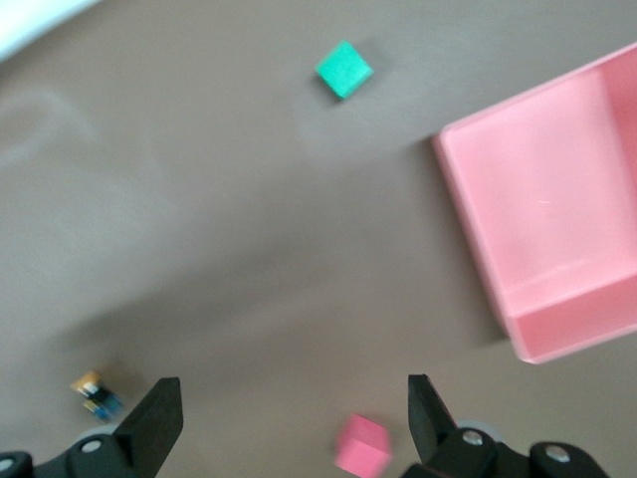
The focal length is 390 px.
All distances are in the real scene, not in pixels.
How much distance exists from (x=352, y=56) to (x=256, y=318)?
1.324ft

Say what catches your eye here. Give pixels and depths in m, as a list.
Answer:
- pink cube [360,444]: 0.582 m
- bin [557,229]: 0.548 m
- green cube [345,68]: 0.474 m

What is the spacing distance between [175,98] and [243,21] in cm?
13.8

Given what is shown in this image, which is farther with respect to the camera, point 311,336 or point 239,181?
point 311,336

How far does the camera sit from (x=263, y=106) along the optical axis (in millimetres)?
531

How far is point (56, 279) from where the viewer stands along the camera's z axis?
617 millimetres

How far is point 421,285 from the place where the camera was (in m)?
0.583

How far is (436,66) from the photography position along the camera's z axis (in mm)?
503

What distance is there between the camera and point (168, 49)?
1.703 ft

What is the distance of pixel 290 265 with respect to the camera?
0.588 metres

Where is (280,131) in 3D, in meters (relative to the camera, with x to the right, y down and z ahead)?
(-0.057, -0.152, 0.539)

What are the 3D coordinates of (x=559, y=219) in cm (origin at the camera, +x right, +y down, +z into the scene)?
(34.0, -3.0, 54.4)

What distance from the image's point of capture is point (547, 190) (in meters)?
0.535

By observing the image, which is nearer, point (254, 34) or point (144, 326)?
point (254, 34)

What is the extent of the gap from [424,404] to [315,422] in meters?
0.595

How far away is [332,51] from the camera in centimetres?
50.7

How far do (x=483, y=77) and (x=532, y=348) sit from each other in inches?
14.46

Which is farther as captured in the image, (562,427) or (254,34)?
(562,427)
